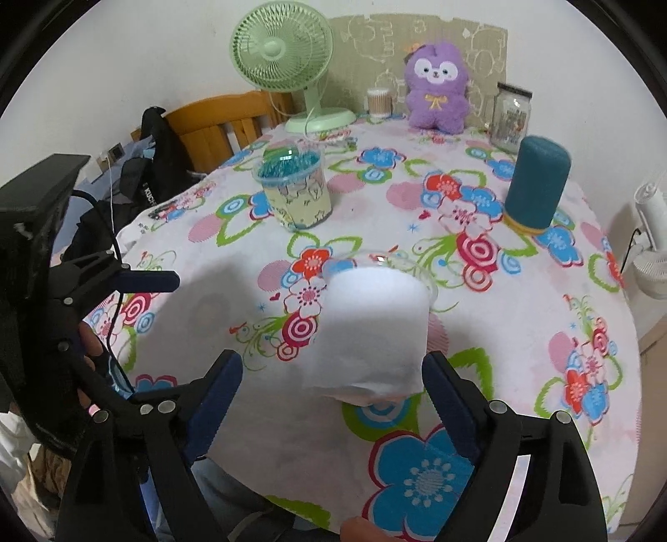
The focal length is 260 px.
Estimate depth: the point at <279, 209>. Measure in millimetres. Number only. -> 253
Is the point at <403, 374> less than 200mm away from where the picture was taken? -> Yes.
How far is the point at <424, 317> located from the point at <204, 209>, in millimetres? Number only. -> 351
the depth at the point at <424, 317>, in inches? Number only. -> 5.4
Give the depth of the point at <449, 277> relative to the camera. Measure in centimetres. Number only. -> 20.9
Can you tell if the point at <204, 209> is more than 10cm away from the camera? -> Yes.
